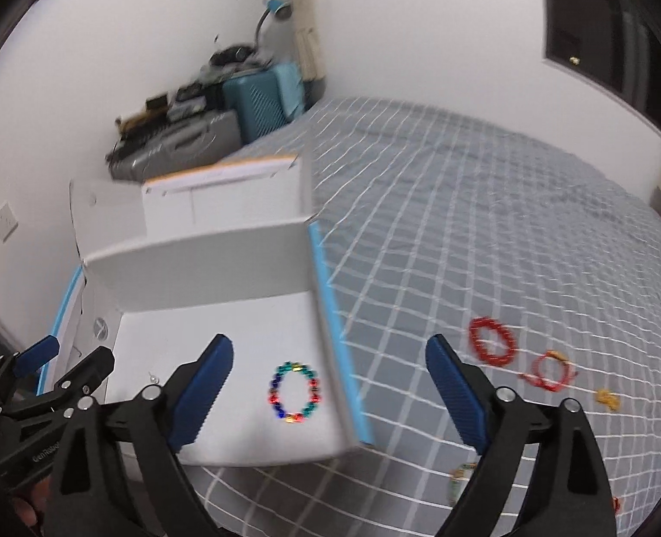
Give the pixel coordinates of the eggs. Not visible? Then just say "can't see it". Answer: can't see it
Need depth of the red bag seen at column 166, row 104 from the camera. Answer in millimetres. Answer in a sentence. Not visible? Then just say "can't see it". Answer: can't see it
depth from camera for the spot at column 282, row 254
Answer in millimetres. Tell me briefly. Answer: Approximately 314 millimetres.
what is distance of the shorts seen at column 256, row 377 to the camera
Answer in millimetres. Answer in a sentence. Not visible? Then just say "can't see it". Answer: can't see it
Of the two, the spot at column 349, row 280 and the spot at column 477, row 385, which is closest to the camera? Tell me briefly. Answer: The spot at column 477, row 385, I think.
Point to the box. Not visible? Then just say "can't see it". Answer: column 204, row 259
